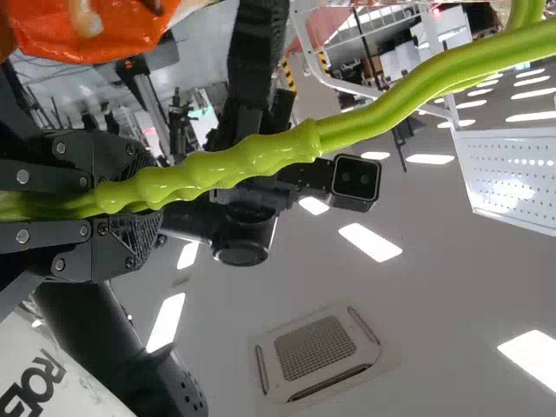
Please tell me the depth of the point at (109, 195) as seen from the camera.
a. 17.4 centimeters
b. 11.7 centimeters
b.
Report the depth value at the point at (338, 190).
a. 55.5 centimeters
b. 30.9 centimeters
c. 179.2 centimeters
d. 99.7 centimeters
b.
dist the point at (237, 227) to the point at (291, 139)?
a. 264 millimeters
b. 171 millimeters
a.
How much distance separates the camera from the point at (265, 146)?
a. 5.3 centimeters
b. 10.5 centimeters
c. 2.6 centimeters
b.
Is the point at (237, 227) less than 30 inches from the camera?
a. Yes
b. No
a.
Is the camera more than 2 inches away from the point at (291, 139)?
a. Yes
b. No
a.
